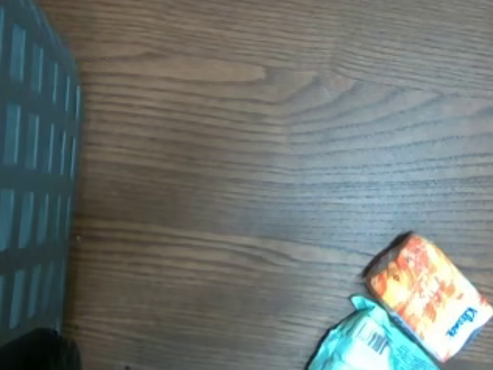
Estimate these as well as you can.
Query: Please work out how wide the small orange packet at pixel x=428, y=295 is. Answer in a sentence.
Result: To fit around the small orange packet at pixel x=428, y=295, the fingers should spread 5.1 centimeters.
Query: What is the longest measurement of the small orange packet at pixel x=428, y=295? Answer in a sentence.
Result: The actual length of the small orange packet at pixel x=428, y=295 is close to 8.0 centimeters.
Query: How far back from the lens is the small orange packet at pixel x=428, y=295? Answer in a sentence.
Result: The picture puts the small orange packet at pixel x=428, y=295 at a depth of 33.7 centimeters.
